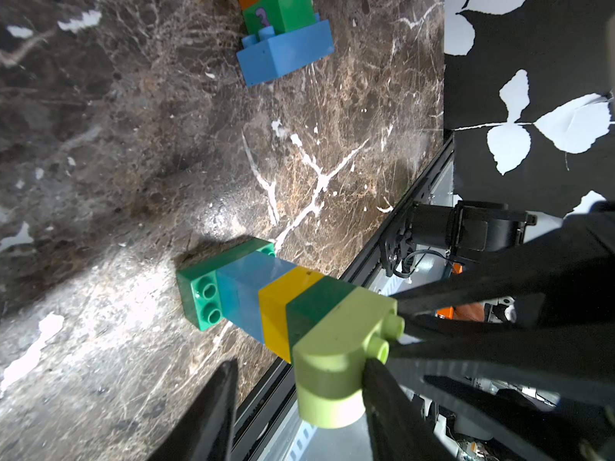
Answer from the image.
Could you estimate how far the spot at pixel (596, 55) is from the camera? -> 44.3 cm.
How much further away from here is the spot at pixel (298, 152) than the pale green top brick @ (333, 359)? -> 13.2 cm.
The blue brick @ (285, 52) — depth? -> 15.2 cm.
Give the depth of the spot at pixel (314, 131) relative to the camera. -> 23.2 cm.
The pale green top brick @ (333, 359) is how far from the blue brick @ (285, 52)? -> 15.6 cm.
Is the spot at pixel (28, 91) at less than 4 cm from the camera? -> No.
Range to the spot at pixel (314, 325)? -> 10.5 cm.
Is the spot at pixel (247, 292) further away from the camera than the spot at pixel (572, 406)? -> Yes.
